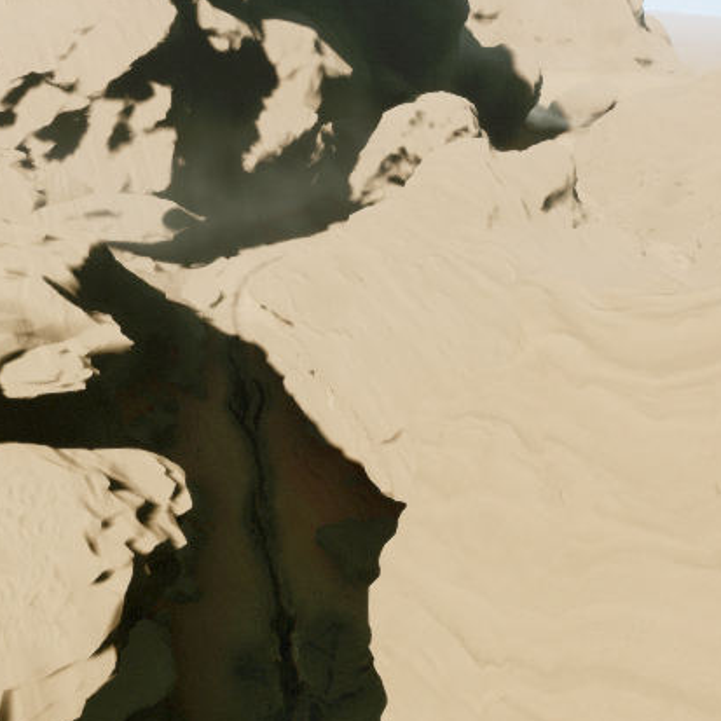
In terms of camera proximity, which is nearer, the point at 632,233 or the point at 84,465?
the point at 84,465

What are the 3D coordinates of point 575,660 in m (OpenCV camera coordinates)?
(3.33, 4.67, 8.44)

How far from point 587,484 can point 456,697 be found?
4.88m

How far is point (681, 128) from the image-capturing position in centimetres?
6424

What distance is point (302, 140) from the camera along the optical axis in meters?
56.2

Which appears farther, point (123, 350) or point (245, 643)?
point (245, 643)

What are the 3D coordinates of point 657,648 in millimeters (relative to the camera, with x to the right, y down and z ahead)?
(4056, 3943, 7428)

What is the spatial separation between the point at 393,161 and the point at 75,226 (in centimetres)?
3175

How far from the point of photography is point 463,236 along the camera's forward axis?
39.4m

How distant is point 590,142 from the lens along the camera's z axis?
7363cm

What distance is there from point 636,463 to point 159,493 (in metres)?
13.9

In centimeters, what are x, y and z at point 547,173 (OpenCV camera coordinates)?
(1486, -1475, 4485)

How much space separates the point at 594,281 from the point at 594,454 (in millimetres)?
28117

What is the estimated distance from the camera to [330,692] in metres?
28.4

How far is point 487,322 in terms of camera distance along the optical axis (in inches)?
1371

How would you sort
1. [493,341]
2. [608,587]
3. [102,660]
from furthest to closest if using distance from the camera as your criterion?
[493,341] → [102,660] → [608,587]

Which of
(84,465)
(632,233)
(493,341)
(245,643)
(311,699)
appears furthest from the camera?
(632,233)

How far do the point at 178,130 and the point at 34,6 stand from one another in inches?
707

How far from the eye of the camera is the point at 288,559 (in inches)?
1340

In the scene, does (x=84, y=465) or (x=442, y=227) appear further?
(x=442, y=227)

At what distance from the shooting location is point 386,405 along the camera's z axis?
1335 inches

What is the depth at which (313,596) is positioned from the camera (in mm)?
32645

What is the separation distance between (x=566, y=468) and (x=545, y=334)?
4054 millimetres
